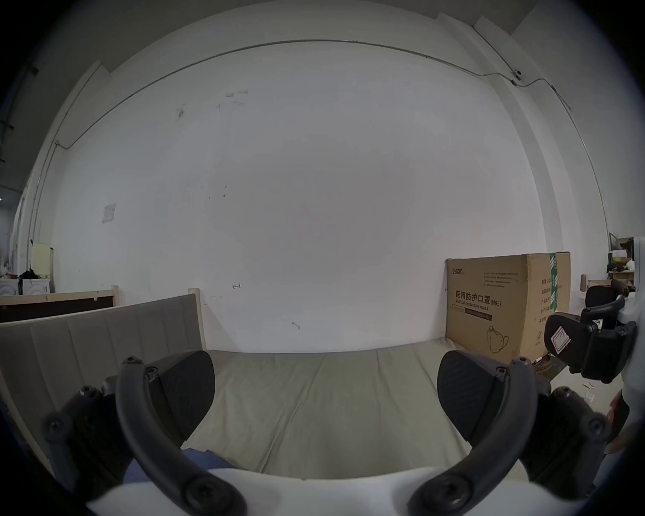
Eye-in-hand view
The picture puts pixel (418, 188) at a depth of 111 centimetres.
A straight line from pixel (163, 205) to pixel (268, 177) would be 80 centimetres long.
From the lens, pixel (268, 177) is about 110 centimetres away.
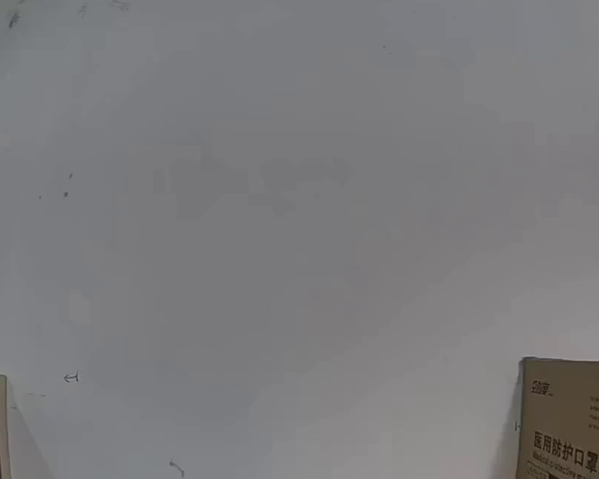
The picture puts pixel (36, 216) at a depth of 120 centimetres.
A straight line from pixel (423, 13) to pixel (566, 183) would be 73 centimetres long.
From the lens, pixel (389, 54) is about 127 centimetres away.
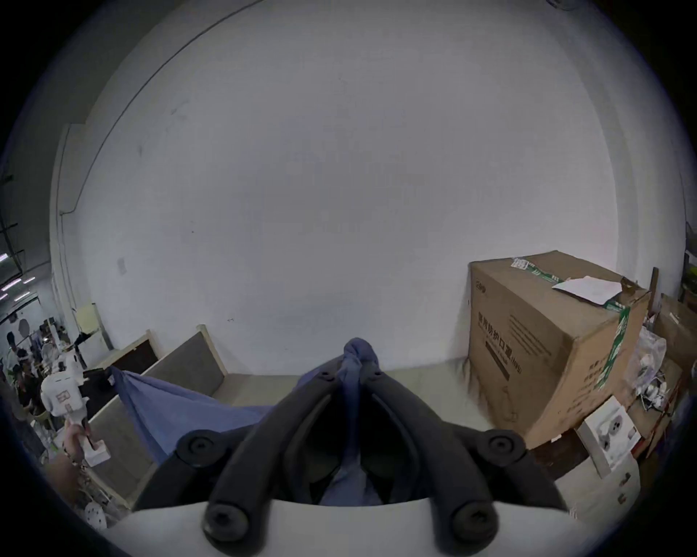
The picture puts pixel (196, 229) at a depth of 92 centimetres.
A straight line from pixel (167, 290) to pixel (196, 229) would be 59 centimetres long.
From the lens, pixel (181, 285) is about 105 centimetres away.
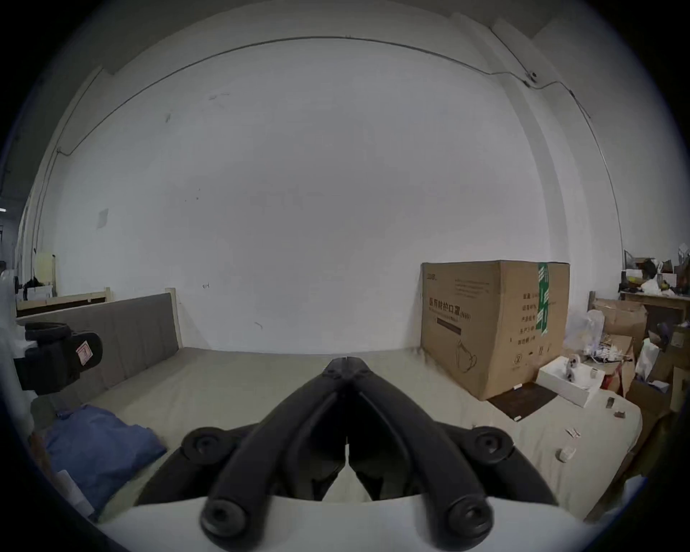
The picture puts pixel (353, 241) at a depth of 108 centimetres.
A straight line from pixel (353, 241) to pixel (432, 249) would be 46 centimetres long.
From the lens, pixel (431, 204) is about 110 centimetres away.
